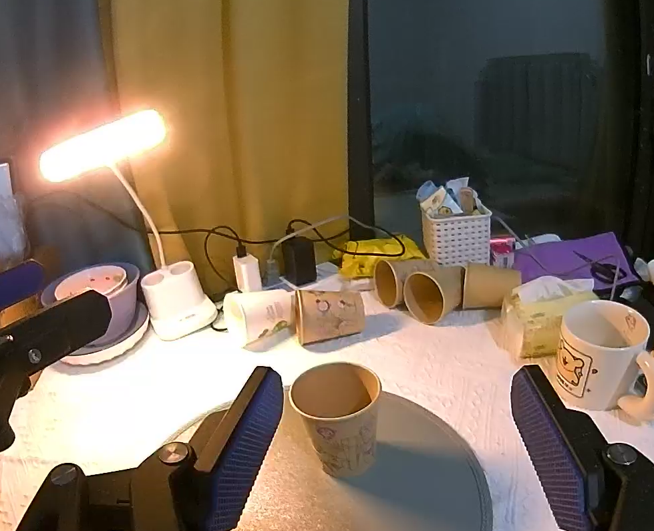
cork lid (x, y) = Cork lid not visible.
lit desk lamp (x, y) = (x=102, y=146)
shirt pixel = Not visible.
